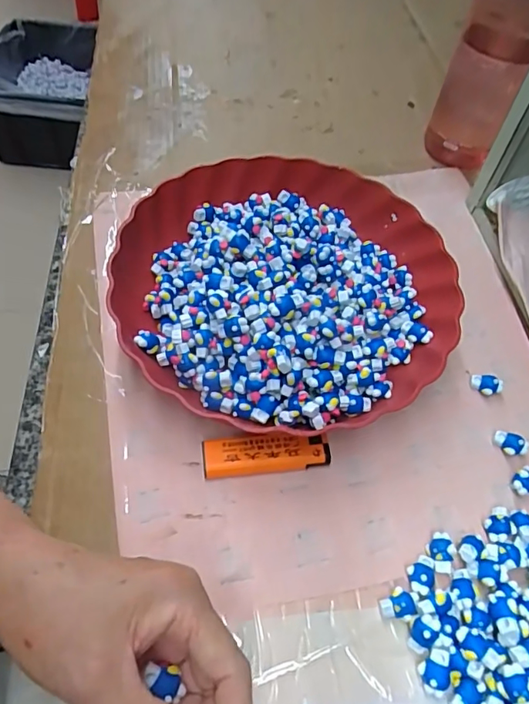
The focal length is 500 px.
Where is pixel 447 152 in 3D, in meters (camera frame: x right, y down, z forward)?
(0.190, -0.208, 0.515)

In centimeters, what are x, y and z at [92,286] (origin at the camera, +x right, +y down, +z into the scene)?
(-13.6, -5.2, 39.4)

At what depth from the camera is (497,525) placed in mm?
302

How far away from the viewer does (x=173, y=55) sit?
72.6 centimetres

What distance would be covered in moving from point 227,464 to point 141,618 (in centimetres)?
11.2

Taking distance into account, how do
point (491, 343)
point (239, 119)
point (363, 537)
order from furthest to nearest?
point (239, 119) > point (491, 343) > point (363, 537)

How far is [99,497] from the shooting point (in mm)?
305

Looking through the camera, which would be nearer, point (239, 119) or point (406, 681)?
point (406, 681)

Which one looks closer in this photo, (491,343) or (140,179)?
(491,343)

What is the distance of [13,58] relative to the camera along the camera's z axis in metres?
1.863

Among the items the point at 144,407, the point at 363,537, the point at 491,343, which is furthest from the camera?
the point at 491,343

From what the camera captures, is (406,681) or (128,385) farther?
(128,385)

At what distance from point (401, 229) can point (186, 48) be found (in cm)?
49.6

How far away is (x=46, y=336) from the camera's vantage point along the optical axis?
1.226ft

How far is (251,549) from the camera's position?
293 millimetres

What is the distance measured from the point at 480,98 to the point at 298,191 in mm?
232

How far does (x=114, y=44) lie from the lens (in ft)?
2.115

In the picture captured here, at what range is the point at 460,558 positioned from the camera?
0.955 feet

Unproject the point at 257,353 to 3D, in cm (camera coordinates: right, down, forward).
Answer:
(-0.4, 0.1, 31.4)

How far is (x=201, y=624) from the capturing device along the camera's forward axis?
21.2cm

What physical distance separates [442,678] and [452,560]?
0.061 meters

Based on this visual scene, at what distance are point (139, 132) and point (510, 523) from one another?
47.3 cm

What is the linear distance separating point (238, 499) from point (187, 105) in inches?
17.24
